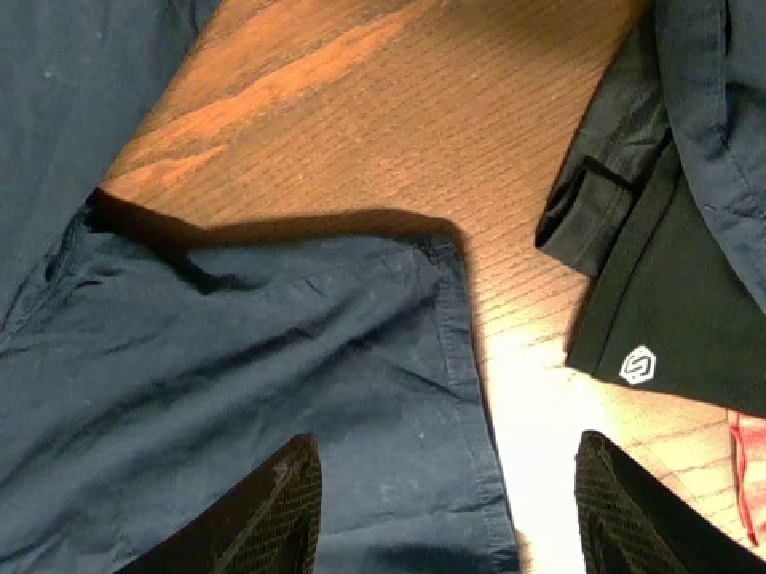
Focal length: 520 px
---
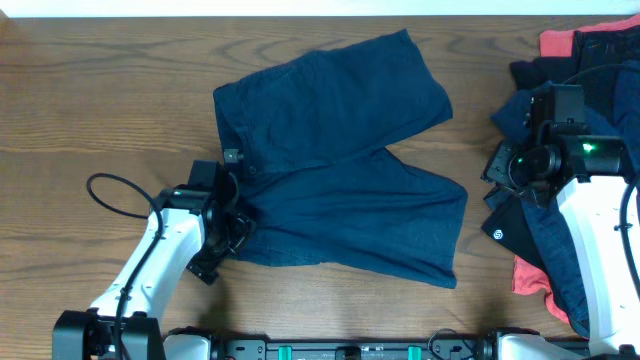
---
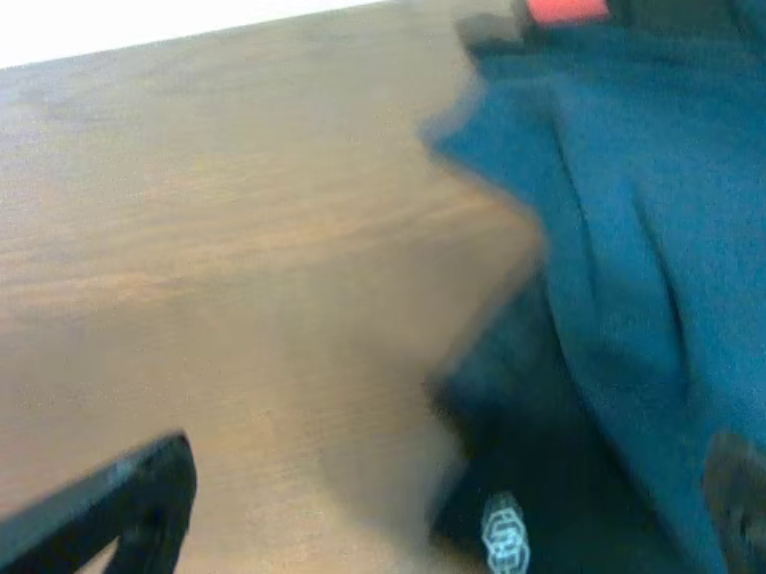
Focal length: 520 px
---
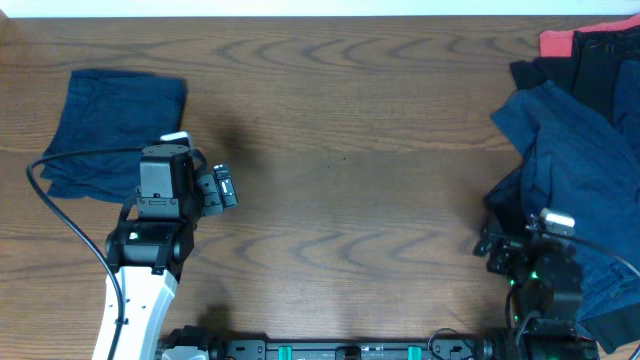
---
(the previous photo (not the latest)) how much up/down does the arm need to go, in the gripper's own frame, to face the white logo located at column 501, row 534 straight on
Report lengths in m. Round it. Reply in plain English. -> Estimate: 0.11 m down.
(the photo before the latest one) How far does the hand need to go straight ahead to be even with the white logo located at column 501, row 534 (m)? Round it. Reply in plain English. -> 0.08 m more.
